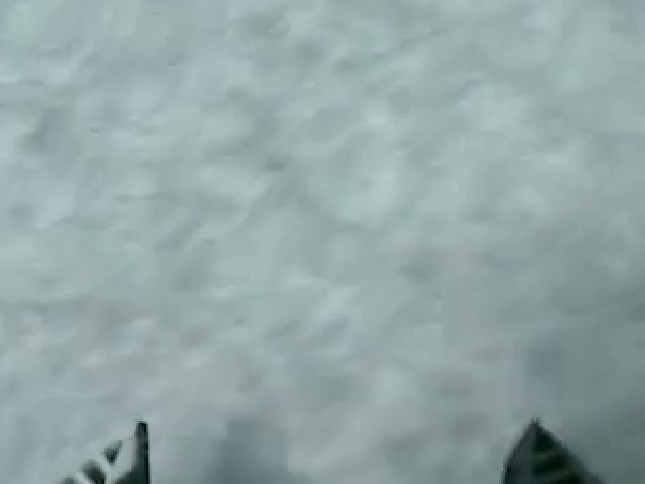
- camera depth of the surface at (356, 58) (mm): 160
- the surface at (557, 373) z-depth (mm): 148
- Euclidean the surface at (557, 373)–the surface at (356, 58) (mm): 64
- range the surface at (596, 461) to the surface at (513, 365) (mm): 20
